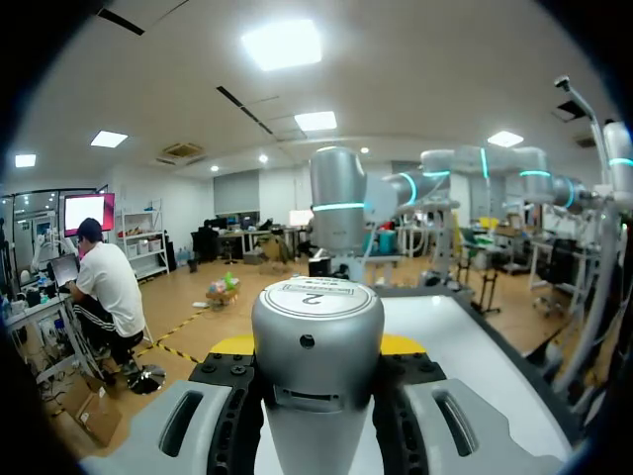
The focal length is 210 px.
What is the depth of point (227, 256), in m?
5.198
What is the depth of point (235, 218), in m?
5.385
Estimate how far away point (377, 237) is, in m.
1.663
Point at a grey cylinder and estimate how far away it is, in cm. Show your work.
Position in the image: (337, 175)
Edges: (338, 147), (338, 252)
Apparent span = 252 - 147 = 105 px
True span ~ 19.3 cm
Depth = focal length * true span / apparent span = 210 * 19.3 / 105 = 38.6 cm
